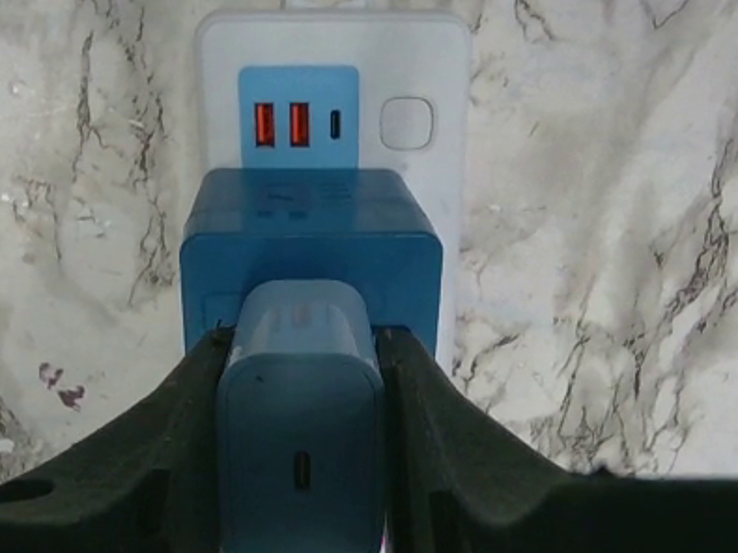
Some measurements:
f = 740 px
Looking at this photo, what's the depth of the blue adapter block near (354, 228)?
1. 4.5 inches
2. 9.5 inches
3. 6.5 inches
3
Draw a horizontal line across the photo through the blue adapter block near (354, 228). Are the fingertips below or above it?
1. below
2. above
1
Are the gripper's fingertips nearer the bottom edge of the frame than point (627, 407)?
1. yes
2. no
2
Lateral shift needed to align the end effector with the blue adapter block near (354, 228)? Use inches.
Right: 0.3 inches.
